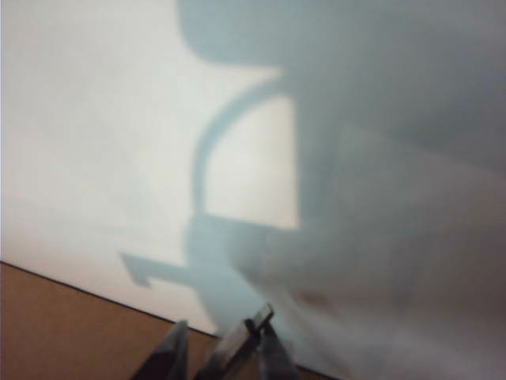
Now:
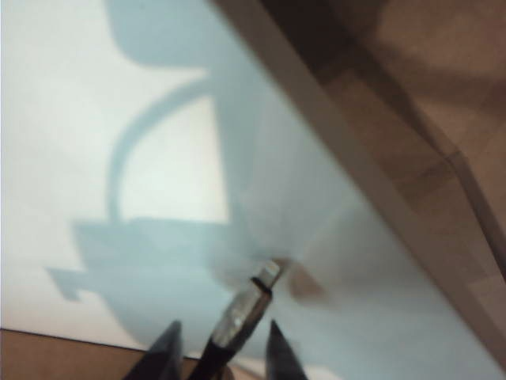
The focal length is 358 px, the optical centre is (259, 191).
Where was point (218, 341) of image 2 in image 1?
moved
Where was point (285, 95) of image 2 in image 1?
moved
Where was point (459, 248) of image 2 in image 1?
out of view
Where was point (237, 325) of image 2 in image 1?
moved
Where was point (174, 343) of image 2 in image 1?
on the gripper
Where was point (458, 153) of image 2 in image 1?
out of view
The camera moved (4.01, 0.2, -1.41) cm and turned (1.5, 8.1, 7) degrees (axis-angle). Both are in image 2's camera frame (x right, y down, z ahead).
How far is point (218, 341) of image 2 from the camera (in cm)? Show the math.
In image 1: it moved, so can't triangulate
Estimated depth ≈ 9.1 cm
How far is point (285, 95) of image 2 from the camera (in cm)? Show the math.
In image 1: it moved, so can't triangulate
Estimated depth ≈ 7.3 cm
